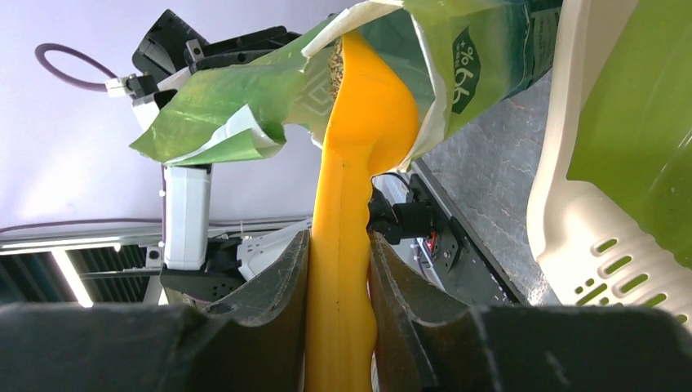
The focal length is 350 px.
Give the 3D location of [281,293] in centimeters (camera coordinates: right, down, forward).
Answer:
(-1.5, 2.3, 8.4)

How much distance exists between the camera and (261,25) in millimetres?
665

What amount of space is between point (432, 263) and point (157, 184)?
0.644m

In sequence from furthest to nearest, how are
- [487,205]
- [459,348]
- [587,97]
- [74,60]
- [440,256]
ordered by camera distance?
[74,60] > [440,256] > [487,205] > [587,97] > [459,348]

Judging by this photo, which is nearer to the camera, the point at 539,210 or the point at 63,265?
the point at 539,210

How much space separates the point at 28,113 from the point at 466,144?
81.4cm

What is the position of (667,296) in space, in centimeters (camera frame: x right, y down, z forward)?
(16.6, 5.1, 17.9)

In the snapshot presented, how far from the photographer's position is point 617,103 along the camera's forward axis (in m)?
0.221

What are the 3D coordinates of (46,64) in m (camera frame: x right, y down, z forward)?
(-0.547, -0.242, 0.638)

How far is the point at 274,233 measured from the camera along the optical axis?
0.584 m

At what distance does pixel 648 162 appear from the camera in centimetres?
24.5

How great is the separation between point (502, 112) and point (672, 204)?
21.2cm

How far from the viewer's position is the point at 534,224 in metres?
0.241

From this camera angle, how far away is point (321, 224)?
0.128 m

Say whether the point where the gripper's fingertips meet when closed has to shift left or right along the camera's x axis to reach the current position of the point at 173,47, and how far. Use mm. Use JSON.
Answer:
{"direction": "left", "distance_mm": 176}

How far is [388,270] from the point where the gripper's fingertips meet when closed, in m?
0.052

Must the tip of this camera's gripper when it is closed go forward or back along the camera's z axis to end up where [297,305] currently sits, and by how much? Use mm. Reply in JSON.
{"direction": "back", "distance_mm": 59}

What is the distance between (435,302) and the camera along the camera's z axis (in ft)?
0.250

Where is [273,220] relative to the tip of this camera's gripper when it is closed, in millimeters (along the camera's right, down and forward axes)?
(-187, 44, 790)

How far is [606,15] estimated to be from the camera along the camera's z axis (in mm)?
173

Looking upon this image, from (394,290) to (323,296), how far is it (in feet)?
0.097

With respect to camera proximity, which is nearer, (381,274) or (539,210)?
(381,274)

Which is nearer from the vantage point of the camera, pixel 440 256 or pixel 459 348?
pixel 459 348

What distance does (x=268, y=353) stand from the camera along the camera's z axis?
0.057 meters

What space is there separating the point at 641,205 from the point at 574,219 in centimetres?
8.4

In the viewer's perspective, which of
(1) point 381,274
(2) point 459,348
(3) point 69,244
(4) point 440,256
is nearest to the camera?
(2) point 459,348

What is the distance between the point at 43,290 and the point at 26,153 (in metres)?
2.869
